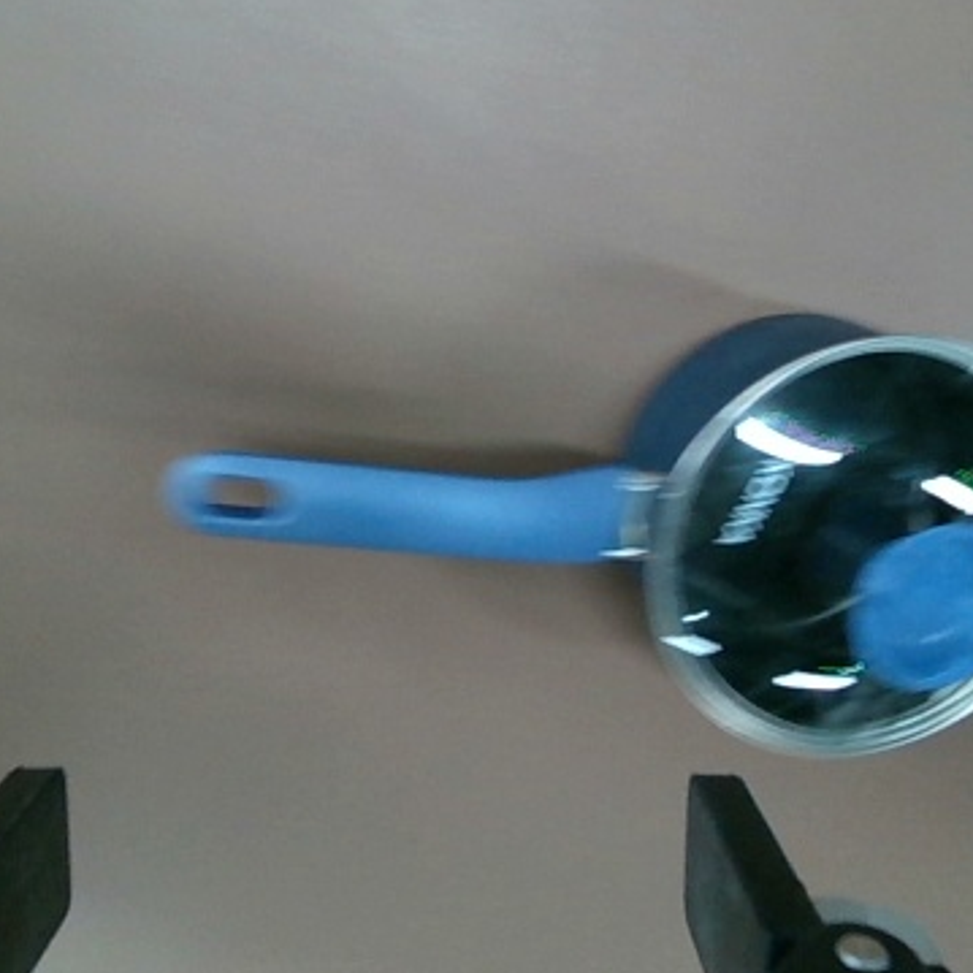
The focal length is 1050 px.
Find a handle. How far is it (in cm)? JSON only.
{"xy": [237, 494], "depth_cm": 38.9}
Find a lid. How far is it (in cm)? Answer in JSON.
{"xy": [822, 486], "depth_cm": 39.8}
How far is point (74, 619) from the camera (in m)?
0.46
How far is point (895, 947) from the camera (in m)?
0.10
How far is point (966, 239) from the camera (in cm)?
46.4
